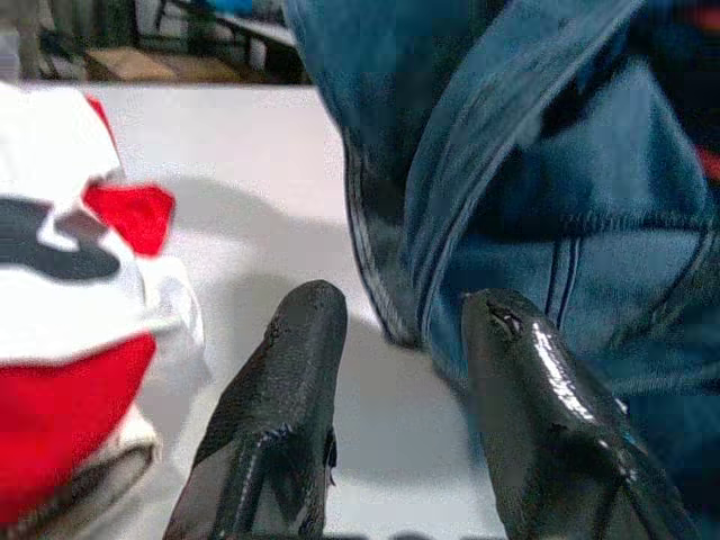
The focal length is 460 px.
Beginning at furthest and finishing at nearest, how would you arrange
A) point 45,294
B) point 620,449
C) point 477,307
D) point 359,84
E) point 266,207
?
point 266,207
point 359,84
point 45,294
point 477,307
point 620,449

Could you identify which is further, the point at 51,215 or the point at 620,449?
the point at 51,215

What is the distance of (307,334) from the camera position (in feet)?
0.244

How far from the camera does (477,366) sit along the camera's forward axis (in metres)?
0.086

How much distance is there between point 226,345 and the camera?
243mm

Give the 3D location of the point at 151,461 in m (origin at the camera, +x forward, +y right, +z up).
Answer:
(0.158, -0.073, -0.067)

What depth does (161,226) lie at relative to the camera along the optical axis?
12.87 inches

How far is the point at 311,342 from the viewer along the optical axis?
0.239 feet

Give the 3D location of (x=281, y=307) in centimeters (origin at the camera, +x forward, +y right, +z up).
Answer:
(8.9, -1.6, -0.7)

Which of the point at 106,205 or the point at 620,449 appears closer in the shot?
the point at 620,449

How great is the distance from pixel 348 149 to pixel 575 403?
0.213 meters

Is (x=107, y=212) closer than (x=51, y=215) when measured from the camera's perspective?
No

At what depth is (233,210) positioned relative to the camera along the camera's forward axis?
14.72 inches

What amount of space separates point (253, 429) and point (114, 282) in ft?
0.542

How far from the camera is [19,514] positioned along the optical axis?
0.132m

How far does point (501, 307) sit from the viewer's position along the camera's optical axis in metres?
0.081

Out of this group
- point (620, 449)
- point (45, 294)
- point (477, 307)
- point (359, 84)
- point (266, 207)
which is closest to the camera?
point (620, 449)

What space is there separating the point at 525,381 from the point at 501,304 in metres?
0.018

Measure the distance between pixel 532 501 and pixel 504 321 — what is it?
0.027 metres

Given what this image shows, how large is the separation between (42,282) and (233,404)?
0.493 feet

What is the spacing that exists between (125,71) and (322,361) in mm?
1206

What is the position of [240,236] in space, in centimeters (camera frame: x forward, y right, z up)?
(34.6, -9.2, 2.5)

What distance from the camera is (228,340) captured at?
0.814 feet
